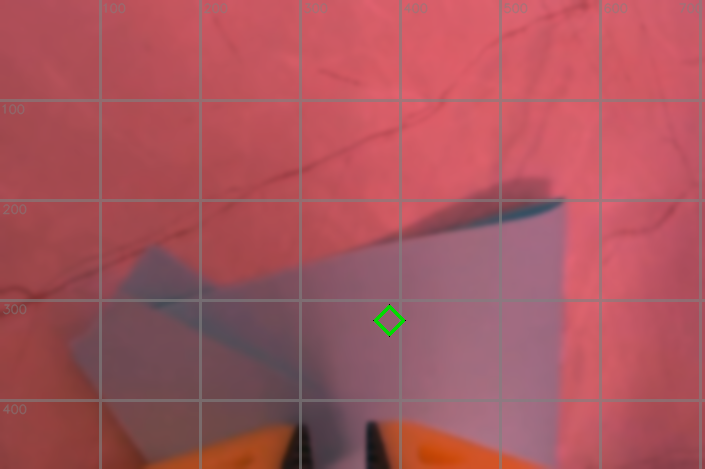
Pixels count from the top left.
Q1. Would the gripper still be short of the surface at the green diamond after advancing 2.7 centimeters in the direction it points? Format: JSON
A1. {"value": false}

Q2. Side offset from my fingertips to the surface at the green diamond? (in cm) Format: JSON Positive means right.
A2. {"right_cm": 0.8}

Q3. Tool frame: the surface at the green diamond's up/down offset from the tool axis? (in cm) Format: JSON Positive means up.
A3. {"up_cm": 1.3}

